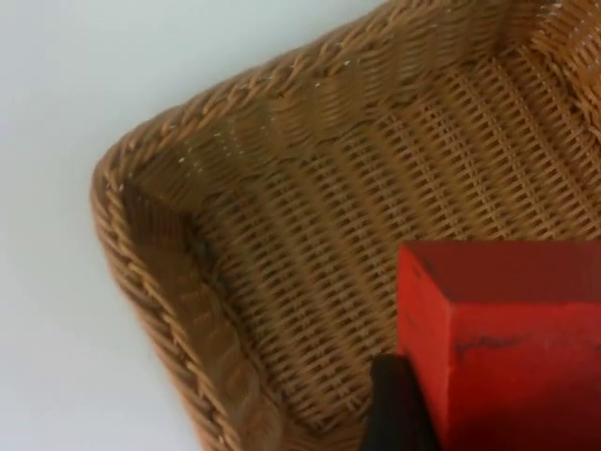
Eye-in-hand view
In the real scene, the surface at (237, 136) and the surface at (261, 24) are separated by 9 cm, point to point.
Ranking the surface at (480, 38) and the surface at (549, 414) by depth, the farther comes out as the surface at (480, 38).
In camera coordinates, the surface at (261, 24) has a depth of 33 cm.
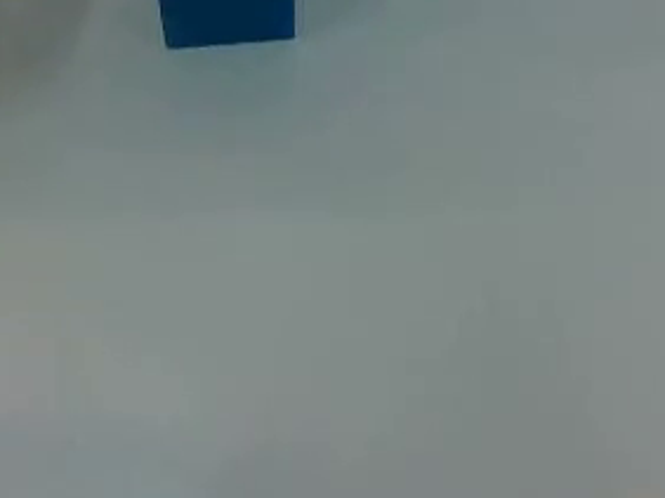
In the real scene, the surface at (635, 53) and the surface at (586, 208) are separated by 7 cm, point to point.
In camera coordinates, the surface at (623, 173) has a depth of 50 cm.
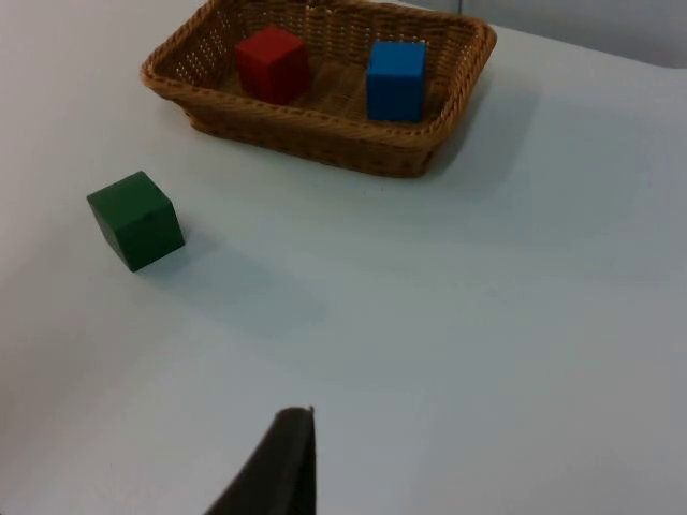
In the real scene, the surface at (269, 330) and the surface at (354, 460) are separated by 12 cm, point to point.
In camera coordinates, the surface at (354, 460) has a depth of 41 cm.
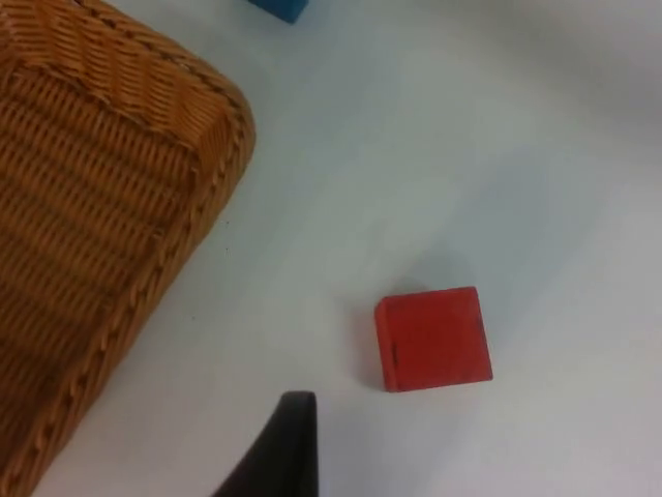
In the real scene, the surface at (196, 295) and the surface at (555, 250) are separated by 22 cm, point to point.
In camera coordinates, the surface at (338, 481) has a depth of 35 cm.
